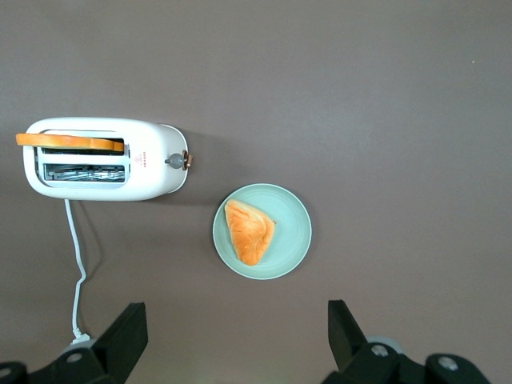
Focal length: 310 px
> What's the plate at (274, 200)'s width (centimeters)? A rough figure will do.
20
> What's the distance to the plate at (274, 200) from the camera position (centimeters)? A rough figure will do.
63
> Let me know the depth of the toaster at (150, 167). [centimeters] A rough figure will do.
47
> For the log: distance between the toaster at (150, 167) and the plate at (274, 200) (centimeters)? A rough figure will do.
26
